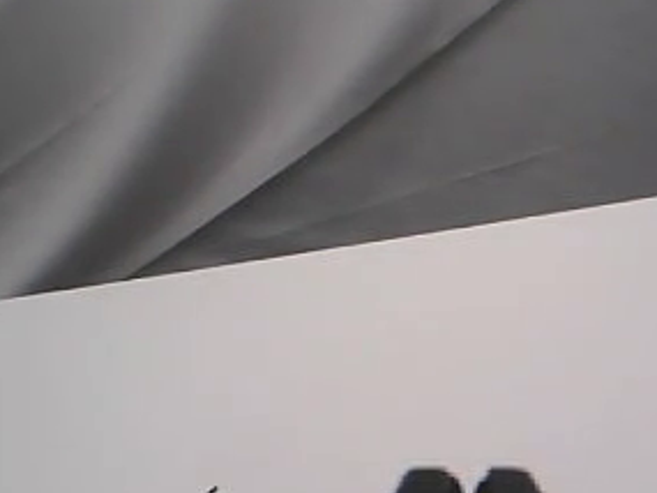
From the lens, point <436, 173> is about 1.3m away.
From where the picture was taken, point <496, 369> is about 0.6m away.
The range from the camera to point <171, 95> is 1.3m.
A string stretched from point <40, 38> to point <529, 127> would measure 0.5m.
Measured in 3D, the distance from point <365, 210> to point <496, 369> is 0.8m.
